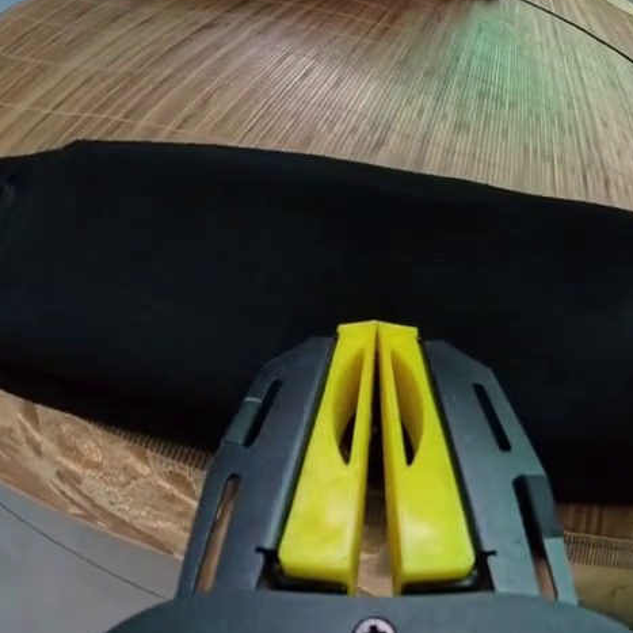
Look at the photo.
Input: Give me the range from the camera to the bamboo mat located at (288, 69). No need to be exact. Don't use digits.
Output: Twenty-seven centimetres.
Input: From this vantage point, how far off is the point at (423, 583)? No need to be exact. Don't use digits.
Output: Six centimetres.
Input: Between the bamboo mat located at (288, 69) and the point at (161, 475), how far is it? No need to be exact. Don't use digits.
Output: Twenty-nine centimetres.
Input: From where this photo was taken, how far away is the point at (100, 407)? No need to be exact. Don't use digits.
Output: Fifteen centimetres.
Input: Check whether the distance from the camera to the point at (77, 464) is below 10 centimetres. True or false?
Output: False.
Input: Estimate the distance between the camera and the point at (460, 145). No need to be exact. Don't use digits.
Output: Twenty-five centimetres.
